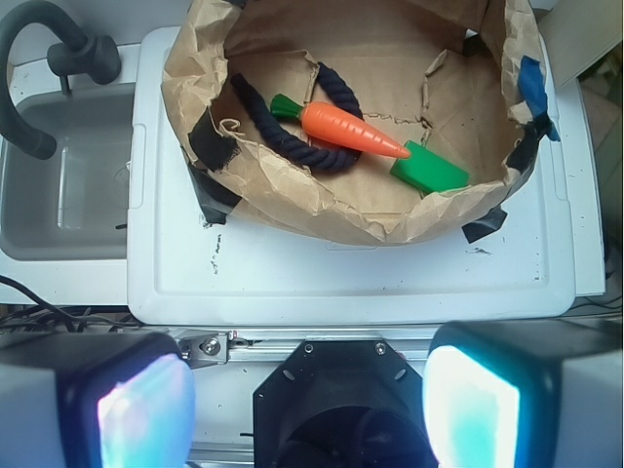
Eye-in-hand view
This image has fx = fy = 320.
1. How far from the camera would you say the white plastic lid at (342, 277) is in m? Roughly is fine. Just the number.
0.29
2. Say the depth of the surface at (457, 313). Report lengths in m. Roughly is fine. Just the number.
0.28
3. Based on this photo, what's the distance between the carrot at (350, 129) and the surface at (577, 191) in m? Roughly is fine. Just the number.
0.23
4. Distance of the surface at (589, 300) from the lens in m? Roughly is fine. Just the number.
0.28
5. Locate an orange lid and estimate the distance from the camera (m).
orange lid not visible
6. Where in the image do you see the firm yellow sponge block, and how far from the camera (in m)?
not in this picture
